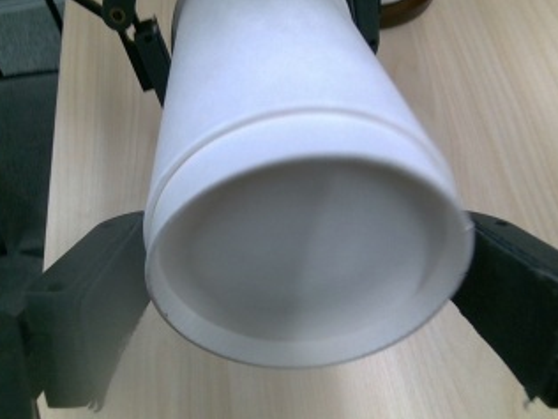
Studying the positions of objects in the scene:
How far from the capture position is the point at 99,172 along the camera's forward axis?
0.25 metres

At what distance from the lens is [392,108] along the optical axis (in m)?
0.07

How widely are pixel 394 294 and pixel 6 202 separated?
383 mm

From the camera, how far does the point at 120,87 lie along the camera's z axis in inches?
10.98

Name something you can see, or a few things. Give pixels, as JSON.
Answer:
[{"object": "cup", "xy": [302, 253]}]

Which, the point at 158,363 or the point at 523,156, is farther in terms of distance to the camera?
the point at 523,156

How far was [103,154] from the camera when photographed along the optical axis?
258 millimetres

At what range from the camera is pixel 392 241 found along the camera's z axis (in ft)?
0.26

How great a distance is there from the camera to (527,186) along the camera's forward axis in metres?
0.24

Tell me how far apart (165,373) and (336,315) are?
0.482 feet

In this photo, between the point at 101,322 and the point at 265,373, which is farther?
the point at 265,373

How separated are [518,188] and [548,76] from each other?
0.299 feet

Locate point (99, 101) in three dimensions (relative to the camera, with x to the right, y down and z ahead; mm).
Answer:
(-132, -79, 275)

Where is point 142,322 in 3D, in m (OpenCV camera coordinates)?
(-0.079, 0.065, 0.218)

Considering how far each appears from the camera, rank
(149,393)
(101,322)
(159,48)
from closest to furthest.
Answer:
(101,322) < (159,48) < (149,393)

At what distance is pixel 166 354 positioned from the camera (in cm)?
21.3

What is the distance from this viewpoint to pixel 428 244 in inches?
3.05

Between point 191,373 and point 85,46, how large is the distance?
257mm
